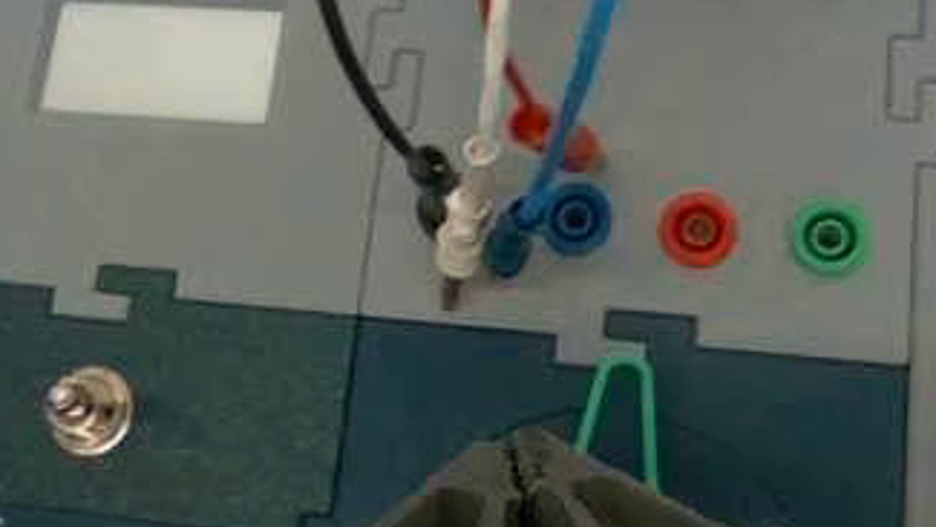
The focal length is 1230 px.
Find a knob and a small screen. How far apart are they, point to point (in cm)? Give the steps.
Knob: pixel (620, 401), depth ≈ 22.0 cm
Small screen: pixel (162, 59), depth ≈ 25.4 cm
Difference in the image plane ≈ 11.2 cm
Depth difference = 25.4 - 22.0 = 3.4 cm
Distance = √(difference in the image plane² + depth difference²) = √(11.2² + 3.4²) = 11.7 cm
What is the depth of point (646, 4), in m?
0.24
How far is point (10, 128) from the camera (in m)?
0.25
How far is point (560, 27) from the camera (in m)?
0.24
